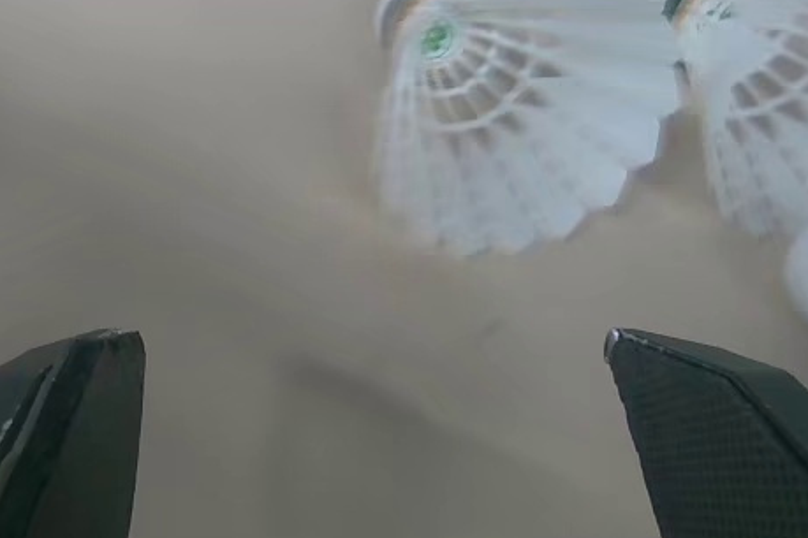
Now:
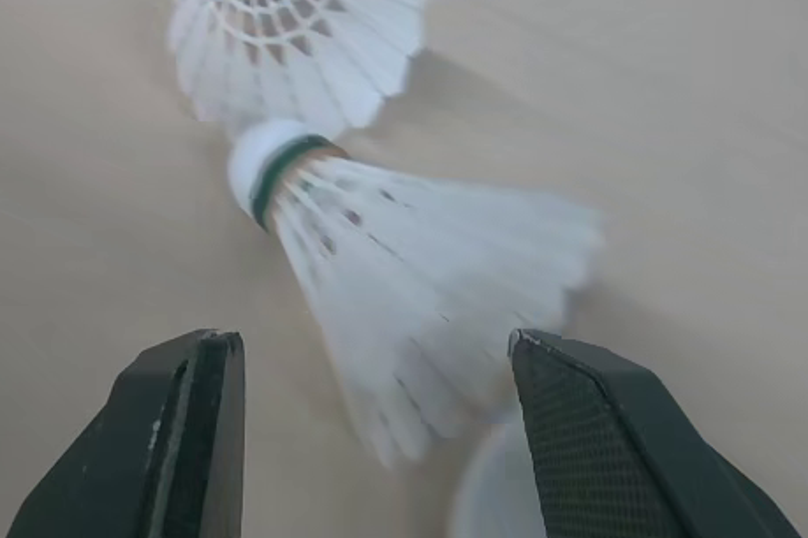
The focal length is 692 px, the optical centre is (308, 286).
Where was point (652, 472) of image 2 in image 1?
on the gripper
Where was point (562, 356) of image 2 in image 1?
on the gripper
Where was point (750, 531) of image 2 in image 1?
on the gripper
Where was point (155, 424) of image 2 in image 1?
on the gripper
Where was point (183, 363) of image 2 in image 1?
on the gripper
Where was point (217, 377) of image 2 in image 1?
on the gripper
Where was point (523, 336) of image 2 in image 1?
on the gripper
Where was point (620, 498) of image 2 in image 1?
on the gripper
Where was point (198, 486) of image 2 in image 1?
on the gripper
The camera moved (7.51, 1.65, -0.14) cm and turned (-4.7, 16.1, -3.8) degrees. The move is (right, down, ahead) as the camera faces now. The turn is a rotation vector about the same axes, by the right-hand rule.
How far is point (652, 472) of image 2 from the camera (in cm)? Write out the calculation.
Match in image 1: it moves with the camera, so can't triangulate
Estimated depth: about 6.4 cm
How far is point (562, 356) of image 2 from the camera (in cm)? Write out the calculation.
Match in image 1: it moves with the camera, so can't triangulate
Estimated depth: about 8.5 cm
